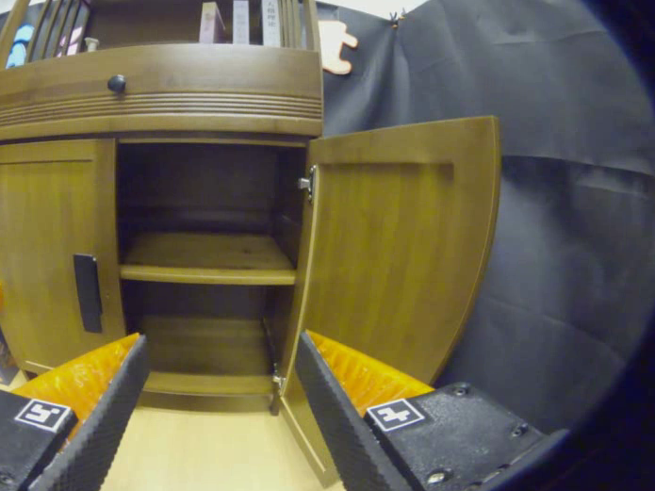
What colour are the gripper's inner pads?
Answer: Orange.
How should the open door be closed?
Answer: Push it gently on its hinges.
Can you tell how far the wooden shoe cabinet at pixel x=148, y=97 is from the camera? Spell it out.
Answer: thirty centimetres
Camera-to-spot at x=365, y=290 range? Spell it out.
Answer: thirty-one centimetres
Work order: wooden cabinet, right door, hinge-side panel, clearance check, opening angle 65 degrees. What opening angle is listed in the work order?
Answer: The listed opening angle is 65 degrees.
In this picture, how far from the camera is the black handle at pixel x=87, y=292? Spell it out.
Answer: thirty-two centimetres
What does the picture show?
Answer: A two-jawed gripper faces a wooden cabinet with its right door open and empty shelves inside, beside a dark cloth backdrop.
From the camera, how far is the inner shelf at pixel x=207, y=257? Spell it out.
Answer: forty-eight centimetres
